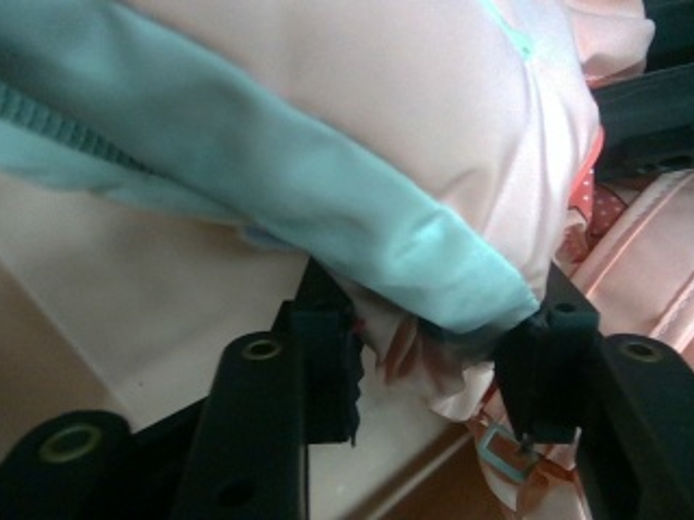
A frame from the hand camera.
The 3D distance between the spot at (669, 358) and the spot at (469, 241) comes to 3.6 cm.
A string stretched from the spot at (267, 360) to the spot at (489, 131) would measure 4.5 cm.
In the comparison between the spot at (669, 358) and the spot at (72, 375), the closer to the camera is the spot at (669, 358).
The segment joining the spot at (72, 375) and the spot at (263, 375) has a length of 9.9 cm.
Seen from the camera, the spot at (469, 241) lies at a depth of 6.5 cm.
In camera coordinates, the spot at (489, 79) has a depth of 6.0 cm.
